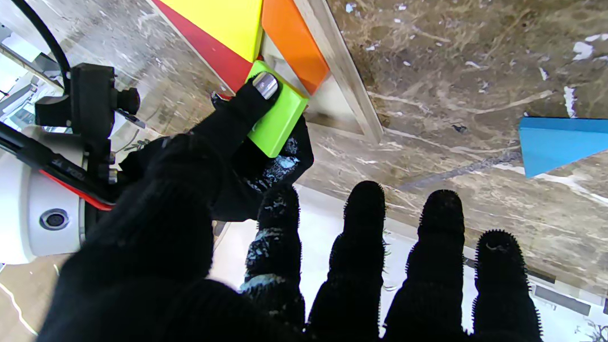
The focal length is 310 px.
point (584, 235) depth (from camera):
8.9 inches
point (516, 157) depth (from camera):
7.3 inches
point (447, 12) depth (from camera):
5.0 inches
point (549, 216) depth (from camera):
8.9 inches
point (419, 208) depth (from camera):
14.1 inches
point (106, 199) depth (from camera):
7.3 inches
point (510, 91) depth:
5.7 inches
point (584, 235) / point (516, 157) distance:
4.3 inches
